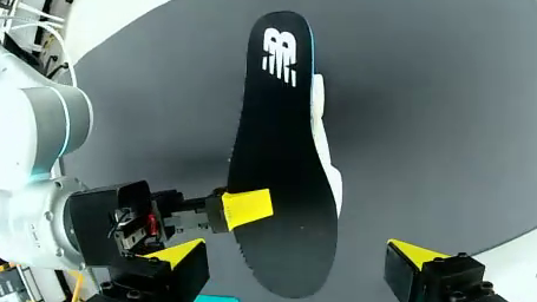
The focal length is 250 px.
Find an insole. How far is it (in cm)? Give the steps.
Position in the image: (288, 247)
Opposite edges: (230, 162), (315, 151)
Apparent size = sqrt((315 - 230)^2 + (162 - 151)^2) = 86 px
Real size ≈ 7.0 cm
Distance from the camera = focal length * real size / apparent size = 250 * 7.0 / 86 = 20.3 cm
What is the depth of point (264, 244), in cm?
19.6
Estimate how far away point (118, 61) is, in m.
0.49
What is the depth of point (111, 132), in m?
0.50
